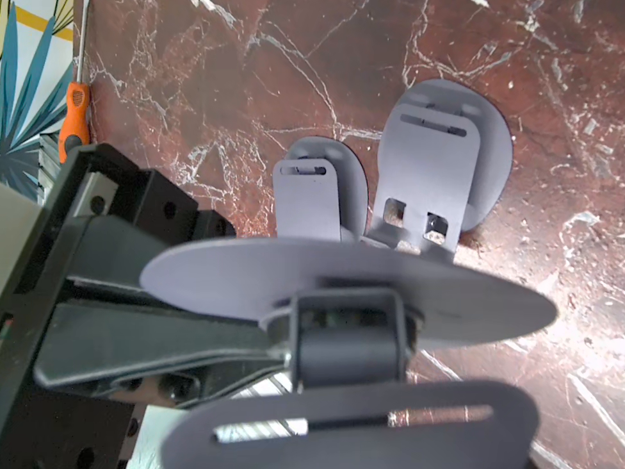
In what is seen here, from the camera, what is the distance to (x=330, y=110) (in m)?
0.301

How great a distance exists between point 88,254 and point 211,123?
0.277 meters

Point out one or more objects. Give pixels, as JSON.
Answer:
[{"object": "phone stand", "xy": [348, 340]}, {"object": "flat back plate", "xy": [343, 465]}]

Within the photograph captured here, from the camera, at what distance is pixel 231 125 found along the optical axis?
37.3 cm

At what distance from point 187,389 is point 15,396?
48 mm

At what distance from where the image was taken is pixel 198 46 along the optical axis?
0.380 meters

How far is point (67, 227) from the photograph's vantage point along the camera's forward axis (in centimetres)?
14.1

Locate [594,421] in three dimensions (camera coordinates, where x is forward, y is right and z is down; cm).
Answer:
(23.0, 15.5, 9.5)

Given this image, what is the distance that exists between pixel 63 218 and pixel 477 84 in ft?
0.675

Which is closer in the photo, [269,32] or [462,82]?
[462,82]

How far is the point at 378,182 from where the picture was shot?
0.269m

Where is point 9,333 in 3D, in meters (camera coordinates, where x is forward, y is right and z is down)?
(0.130, -0.084, 0.025)

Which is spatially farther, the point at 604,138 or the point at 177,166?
the point at 177,166

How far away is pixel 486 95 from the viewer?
0.229 meters

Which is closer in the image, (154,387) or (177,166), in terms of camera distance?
(154,387)

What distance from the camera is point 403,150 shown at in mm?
251

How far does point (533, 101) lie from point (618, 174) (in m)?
0.053

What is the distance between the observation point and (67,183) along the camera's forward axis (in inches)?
5.99
